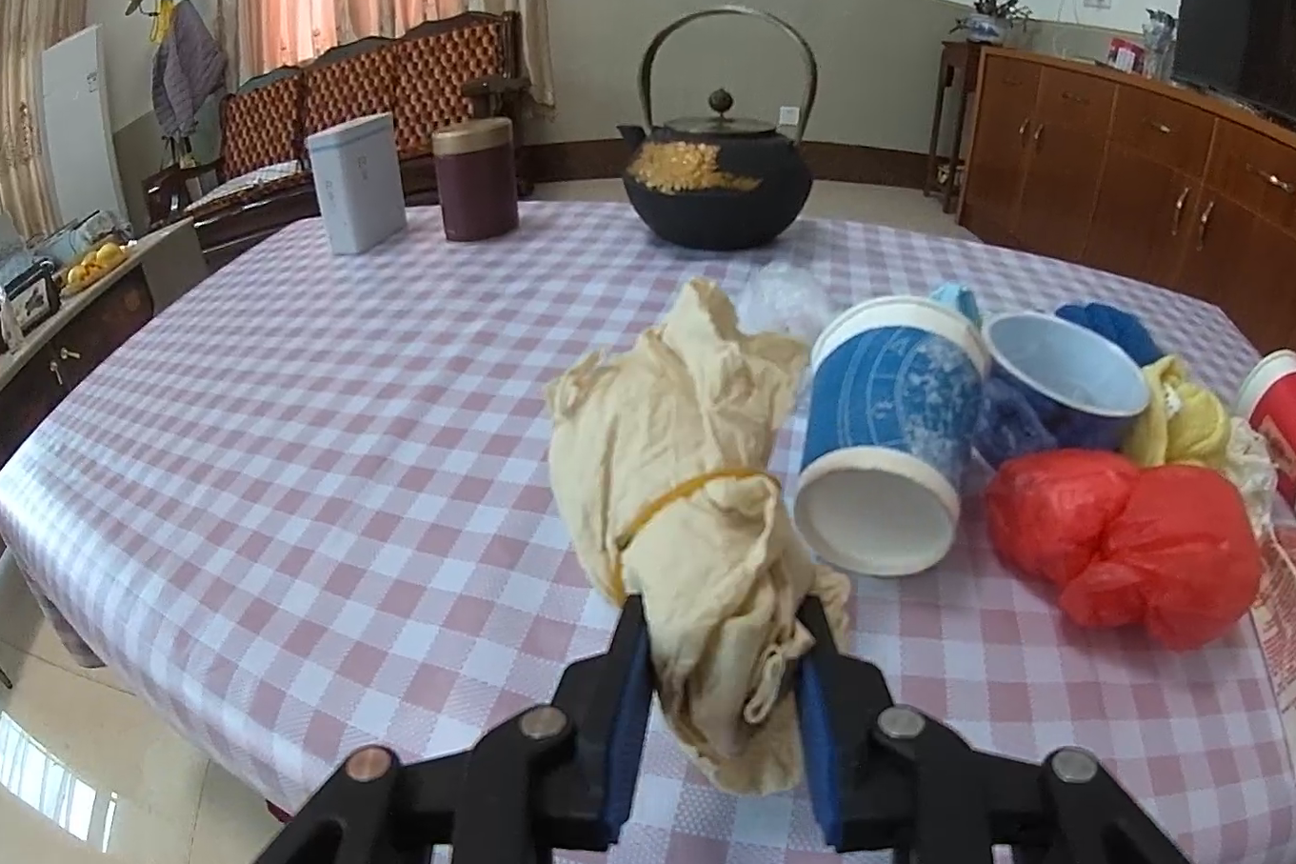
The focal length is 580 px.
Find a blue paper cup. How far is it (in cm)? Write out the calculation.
Location: (897, 390)
Edges: (809, 420), (969, 450)
Size in the image = sqrt((969 - 809)**2 + (450 - 420)**2) = 163 px
Real size ~ 5.3 cm
Distance = focal length * real size / size in the image = 580 * 5.3 / 163 = 18.9 cm
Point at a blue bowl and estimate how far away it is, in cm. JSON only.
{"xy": [1077, 381], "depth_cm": 24.8}
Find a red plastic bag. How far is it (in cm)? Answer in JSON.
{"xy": [1166, 557], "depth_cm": 13.9}
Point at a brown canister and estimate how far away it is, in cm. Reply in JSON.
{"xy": [474, 153], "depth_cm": 40.2}
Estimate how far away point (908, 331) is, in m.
0.194
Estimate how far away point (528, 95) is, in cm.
202.0
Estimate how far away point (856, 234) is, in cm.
47.3
